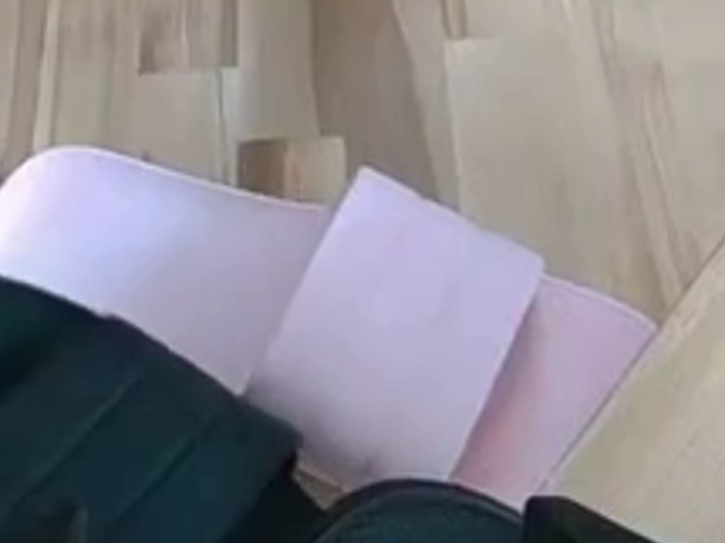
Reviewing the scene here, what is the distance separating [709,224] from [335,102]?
15.5cm

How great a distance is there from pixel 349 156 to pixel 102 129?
4.16 inches

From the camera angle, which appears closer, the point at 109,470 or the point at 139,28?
the point at 109,470

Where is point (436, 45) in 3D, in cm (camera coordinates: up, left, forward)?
(9.6, -3.0, 48.6)

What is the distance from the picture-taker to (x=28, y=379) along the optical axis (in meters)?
0.246

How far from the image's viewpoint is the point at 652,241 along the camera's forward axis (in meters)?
0.434

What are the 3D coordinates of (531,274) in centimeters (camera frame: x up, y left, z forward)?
(-0.2, -5.4, 37.2)

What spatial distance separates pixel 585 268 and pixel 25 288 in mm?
241

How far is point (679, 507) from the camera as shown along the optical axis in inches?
9.03

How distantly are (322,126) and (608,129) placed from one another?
0.115m

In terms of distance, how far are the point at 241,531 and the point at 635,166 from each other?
0.264 m

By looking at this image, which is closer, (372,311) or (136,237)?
(372,311)

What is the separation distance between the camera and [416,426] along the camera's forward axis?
0.343 metres

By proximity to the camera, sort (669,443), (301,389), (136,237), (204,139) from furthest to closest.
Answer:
(204,139) → (136,237) → (301,389) → (669,443)

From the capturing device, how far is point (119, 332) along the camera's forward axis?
258 millimetres

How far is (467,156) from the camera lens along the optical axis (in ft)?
1.492

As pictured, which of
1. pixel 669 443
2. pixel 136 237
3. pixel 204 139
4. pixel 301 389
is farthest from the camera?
pixel 204 139

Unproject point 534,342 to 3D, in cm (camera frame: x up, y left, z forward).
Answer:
(-2.4, -5.5, 36.6)

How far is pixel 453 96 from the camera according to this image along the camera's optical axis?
471 mm

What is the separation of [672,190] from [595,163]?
31 millimetres

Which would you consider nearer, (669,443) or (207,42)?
(669,443)

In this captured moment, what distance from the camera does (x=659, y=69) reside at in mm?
478

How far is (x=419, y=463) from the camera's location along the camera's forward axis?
342mm
